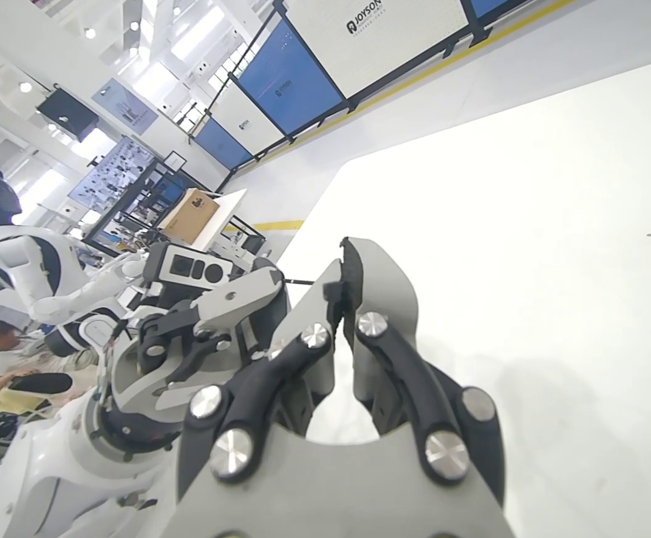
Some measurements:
farthest of point (419, 236) and point (57, 284): point (57, 284)
point (467, 427) camera distance: 6.5 centimeters
distance from point (438, 324) to point (419, 236): 13.4 centimeters
point (388, 39) vs point (189, 128) nearer: point (388, 39)
farther from camera (point (438, 324) vs point (585, 314)): point (438, 324)
